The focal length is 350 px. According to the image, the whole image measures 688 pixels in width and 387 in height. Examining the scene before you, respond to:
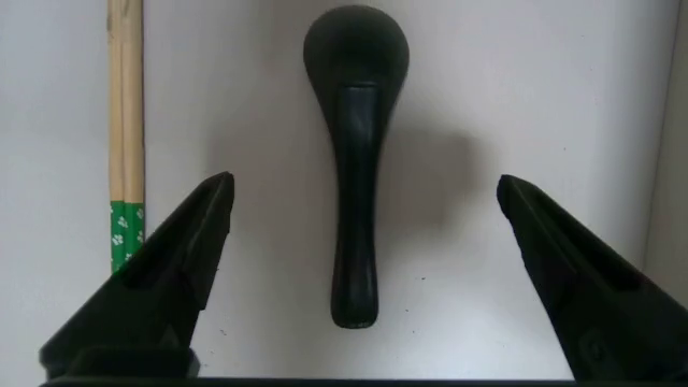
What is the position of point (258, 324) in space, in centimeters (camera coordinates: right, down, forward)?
(-4.6, 7.2, 19.2)

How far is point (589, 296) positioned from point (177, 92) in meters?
0.184

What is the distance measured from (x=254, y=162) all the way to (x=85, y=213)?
9.7 centimetres

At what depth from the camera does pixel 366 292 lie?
0.564 feet

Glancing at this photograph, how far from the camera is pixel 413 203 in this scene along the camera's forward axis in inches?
7.11

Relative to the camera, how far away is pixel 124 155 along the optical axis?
175 millimetres

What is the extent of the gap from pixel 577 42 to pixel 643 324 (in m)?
0.147

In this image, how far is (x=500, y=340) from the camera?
0.190 metres

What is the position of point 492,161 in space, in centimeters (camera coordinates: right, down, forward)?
(7.5, -1.6, 17.7)

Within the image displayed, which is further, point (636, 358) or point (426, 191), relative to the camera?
point (426, 191)

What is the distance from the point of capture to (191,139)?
17.8cm

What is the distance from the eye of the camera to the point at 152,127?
0.178 metres

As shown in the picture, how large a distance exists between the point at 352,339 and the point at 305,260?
2.02 inches

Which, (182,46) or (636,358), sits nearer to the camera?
(636,358)

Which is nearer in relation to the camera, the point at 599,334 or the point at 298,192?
the point at 599,334

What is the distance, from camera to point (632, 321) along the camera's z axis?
0.070 metres

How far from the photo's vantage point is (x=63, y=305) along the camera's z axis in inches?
7.82

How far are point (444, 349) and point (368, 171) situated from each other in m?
0.110

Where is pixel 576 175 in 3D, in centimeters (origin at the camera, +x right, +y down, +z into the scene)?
(11.8, -0.9, 17.7)

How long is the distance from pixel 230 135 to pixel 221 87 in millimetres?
24

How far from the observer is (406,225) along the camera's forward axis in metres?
0.183
